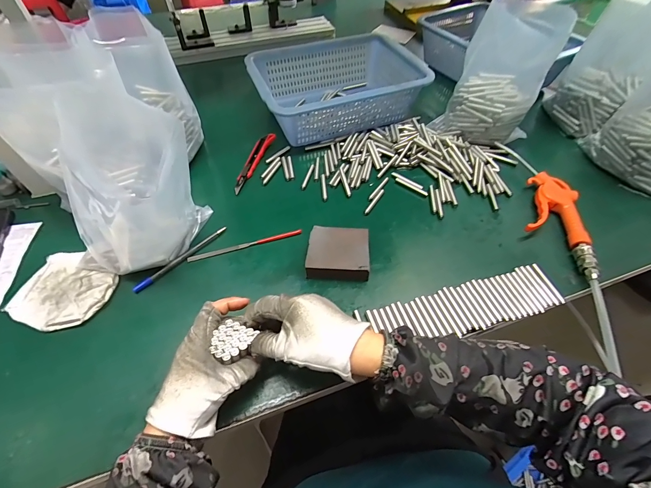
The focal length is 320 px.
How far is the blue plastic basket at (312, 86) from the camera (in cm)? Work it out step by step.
Edges: (264, 102), (428, 66)
True size across the view ~ 33.0 cm
Size in pixels = sqrt((428 - 264)**2 + (102 - 66)**2) = 168 px
Distance from the camera = focal length * true size / size in pixels = 320 * 33.0 / 168 = 62.9 cm
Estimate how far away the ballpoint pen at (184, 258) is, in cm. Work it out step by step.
Edges: (133, 292), (225, 227)
True size across the view ~ 15.3 cm
Size in pixels = sqrt((225 - 133)**2 + (292 - 227)**2) = 113 px
Distance from the camera = focal length * true size / size in pixels = 320 * 15.3 / 113 = 43.3 cm
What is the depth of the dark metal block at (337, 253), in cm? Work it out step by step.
Edges: (306, 254), (369, 254)
True size across the view ~ 8.4 cm
Size in pixels = 369 - 306 = 63 px
Distance from the camera = focal length * true size / size in pixels = 320 * 8.4 / 63 = 42.7 cm
